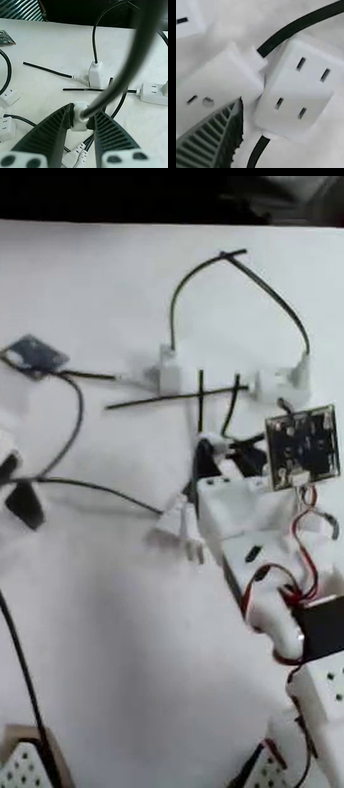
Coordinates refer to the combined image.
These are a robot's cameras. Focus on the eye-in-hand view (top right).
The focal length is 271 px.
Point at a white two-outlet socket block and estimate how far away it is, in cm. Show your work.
Position in the image: (300, 86)
Edge pixels: (266, 75), (325, 106)
Apparent span = sqrt((325 - 266)**2 + (106 - 75)**2) = 67 px
True span ~ 3.1 cm
Distance = focal length * true span / apparent span = 271 * 3.1 / 67 = 12.5 cm
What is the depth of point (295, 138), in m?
0.139
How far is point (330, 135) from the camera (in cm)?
15.0
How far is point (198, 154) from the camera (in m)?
0.093
